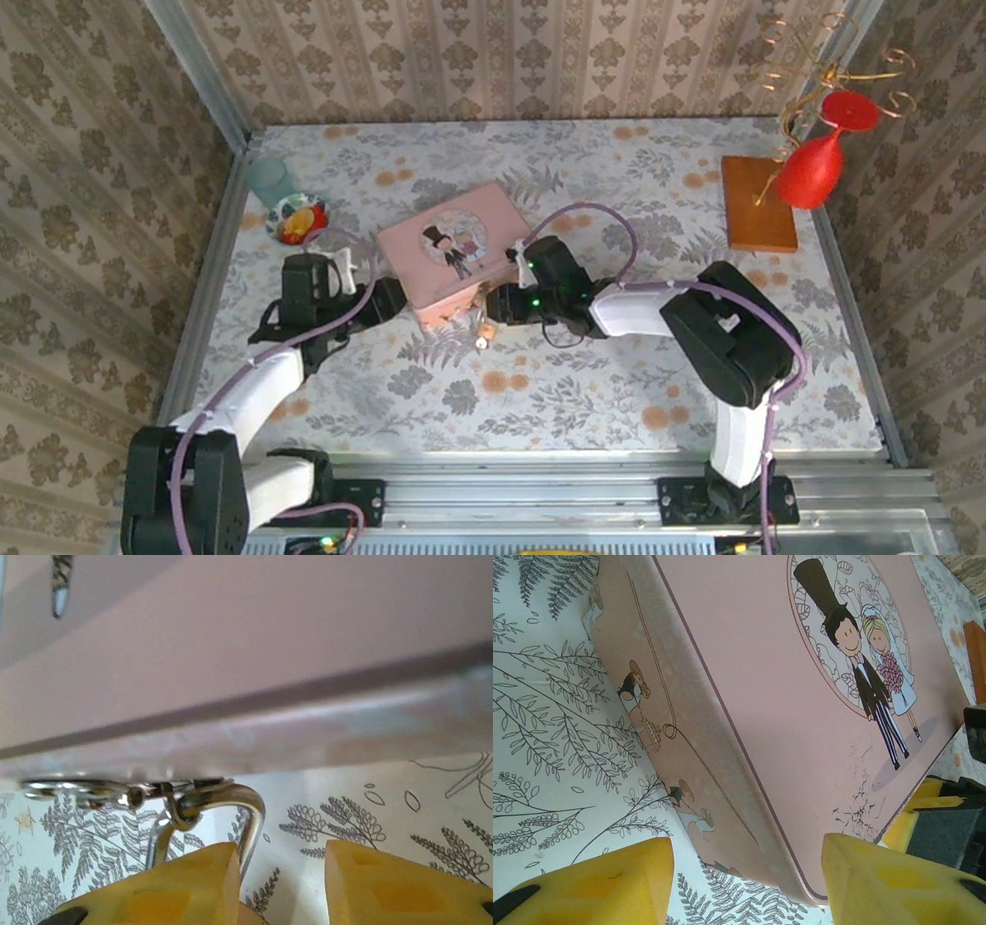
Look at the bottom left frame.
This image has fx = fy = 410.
**How deep is the padlock at pixel x=250, y=842 relative to the fingertips, in the gripper's pointing direction? [metres] Digits only.**
0.030

**Relative to my fingertips, how far to the side is the padlock at pixel x=250, y=842? [metres] Digits only. Count left as positive.**
+0.010

